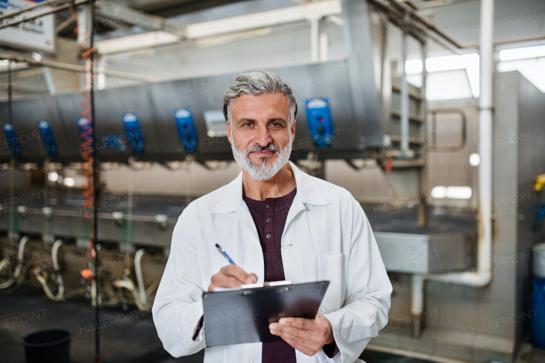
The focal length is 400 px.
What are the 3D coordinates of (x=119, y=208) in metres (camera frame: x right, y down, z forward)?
(-1.54, 0.27, 4.02)

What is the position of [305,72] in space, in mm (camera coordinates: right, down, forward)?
(231, -755, 2766)

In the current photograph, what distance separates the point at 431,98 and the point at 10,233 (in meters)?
5.02

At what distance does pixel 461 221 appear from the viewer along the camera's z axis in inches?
127

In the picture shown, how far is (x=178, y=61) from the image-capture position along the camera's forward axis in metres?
6.85

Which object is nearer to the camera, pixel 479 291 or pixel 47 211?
pixel 479 291

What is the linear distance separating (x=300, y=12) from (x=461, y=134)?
2044 mm

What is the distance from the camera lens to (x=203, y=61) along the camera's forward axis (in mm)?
6531

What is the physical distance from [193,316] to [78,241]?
3449mm

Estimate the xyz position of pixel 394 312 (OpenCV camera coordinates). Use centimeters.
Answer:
(101, 109, 332)

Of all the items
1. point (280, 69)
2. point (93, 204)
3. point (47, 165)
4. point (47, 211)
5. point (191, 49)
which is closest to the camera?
point (93, 204)

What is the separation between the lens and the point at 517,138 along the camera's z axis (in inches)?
113

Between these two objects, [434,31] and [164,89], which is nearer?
[434,31]

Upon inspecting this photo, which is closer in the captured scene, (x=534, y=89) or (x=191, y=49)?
(x=534, y=89)

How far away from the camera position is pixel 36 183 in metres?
6.70

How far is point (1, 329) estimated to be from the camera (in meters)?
3.79

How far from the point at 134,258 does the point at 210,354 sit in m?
3.13

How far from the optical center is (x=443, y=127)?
13.5ft

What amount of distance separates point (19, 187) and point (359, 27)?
6.43 metres

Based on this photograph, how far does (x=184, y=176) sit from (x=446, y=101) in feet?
11.3

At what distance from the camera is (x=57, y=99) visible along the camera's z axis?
4.23m

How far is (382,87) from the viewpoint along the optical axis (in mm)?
2518

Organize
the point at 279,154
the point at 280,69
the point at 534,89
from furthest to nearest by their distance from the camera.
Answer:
the point at 534,89 > the point at 280,69 > the point at 279,154
